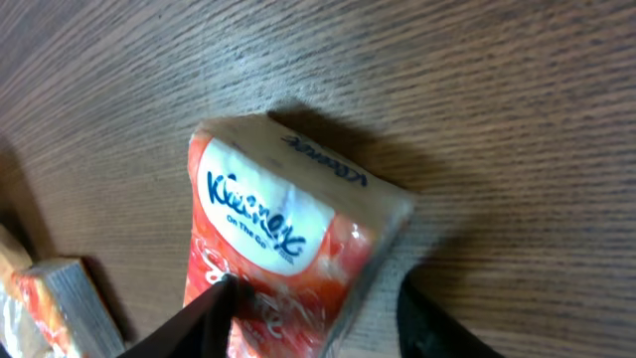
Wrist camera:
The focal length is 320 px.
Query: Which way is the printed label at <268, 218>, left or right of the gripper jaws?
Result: left
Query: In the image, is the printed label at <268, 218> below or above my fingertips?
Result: above
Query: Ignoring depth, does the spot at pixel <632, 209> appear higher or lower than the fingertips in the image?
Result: higher
